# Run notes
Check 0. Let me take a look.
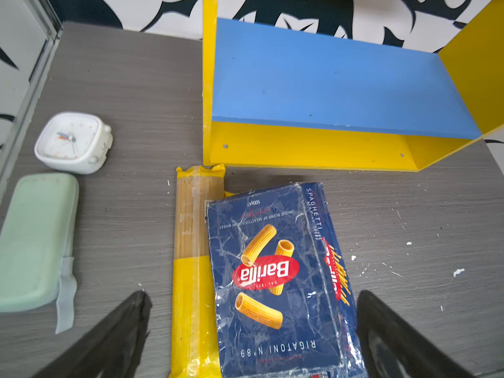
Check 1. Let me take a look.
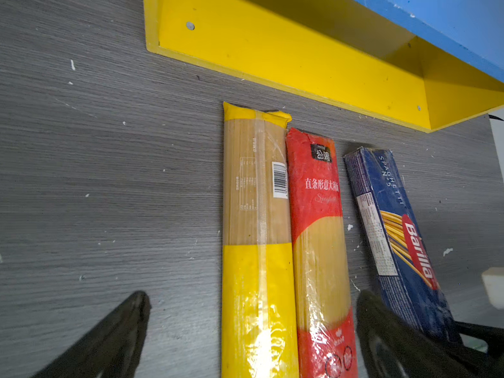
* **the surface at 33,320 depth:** 17.0 centimetres
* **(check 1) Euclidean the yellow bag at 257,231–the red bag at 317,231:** 7.5 centimetres
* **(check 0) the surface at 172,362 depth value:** 30.0 centimetres
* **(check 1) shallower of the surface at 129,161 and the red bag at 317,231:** The surface at 129,161
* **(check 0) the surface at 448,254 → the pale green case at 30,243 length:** 72.7 centimetres
